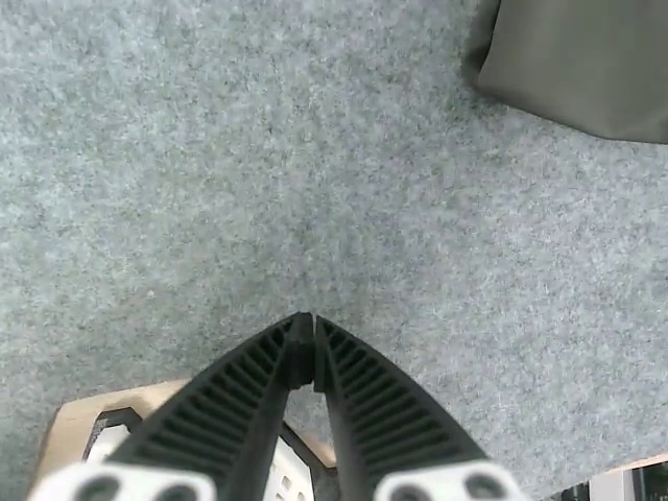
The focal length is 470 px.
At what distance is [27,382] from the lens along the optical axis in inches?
8.03

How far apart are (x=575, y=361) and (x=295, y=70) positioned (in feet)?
0.622

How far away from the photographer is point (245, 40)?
192 mm

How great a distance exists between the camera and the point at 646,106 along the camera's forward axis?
0.201 meters

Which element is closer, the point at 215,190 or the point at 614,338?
the point at 215,190

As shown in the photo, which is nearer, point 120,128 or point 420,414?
point 420,414

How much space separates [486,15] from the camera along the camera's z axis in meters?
0.201

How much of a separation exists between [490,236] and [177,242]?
5.47 inches

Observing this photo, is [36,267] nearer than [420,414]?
No

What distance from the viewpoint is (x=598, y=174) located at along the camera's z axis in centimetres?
21.8

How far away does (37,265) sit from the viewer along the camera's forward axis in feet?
0.646

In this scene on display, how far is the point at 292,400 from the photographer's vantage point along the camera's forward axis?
0.217 meters

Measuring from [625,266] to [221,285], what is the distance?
0.623 feet

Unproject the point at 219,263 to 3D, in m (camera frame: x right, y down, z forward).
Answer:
(-0.054, 0.005, 0.205)

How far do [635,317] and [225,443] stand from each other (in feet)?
0.720

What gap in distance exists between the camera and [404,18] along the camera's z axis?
0.648 ft

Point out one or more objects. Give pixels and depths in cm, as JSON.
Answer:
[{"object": "dark green shirt", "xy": [579, 63], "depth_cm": 19.3}]

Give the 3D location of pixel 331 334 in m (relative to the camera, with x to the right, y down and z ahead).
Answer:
(-0.003, 0.022, 0.126)
